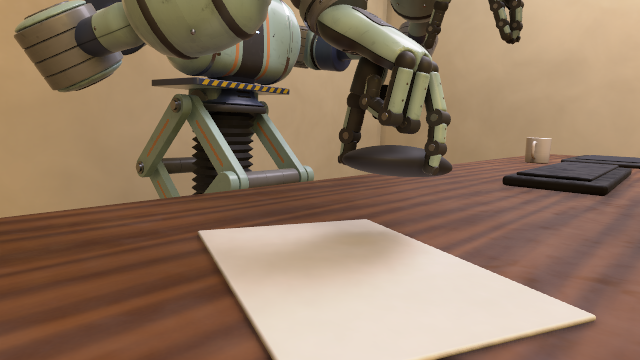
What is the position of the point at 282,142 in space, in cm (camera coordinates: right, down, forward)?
(-9.3, -9.3, 104.9)

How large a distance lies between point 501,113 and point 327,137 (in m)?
1.39

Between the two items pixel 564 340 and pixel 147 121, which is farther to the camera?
pixel 147 121

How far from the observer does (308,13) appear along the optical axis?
0.39 meters

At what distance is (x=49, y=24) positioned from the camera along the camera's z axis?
1.538 ft

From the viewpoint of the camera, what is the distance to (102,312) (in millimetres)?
250

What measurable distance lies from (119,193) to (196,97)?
146.2cm

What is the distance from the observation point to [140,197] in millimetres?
2279

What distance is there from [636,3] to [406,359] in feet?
11.41

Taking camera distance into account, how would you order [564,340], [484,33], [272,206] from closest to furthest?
[564,340] < [272,206] < [484,33]

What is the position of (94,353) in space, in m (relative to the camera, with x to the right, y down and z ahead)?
(-0.110, 0.085, 0.206)

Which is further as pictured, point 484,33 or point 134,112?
point 484,33

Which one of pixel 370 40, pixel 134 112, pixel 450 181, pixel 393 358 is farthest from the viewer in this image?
pixel 134 112

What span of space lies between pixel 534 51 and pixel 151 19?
336.2 cm

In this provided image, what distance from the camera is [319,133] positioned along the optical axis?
3.37 m

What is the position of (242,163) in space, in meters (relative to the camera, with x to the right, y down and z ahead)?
(-0.193, -0.041, 1.050)

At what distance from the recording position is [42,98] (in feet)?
6.17

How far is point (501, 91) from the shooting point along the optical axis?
3.33 m

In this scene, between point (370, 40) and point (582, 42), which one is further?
point (582, 42)

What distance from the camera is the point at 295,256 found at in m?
0.35

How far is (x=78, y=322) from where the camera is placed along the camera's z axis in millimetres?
236

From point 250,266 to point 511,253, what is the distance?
0.809 ft

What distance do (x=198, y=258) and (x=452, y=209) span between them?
39.2 cm
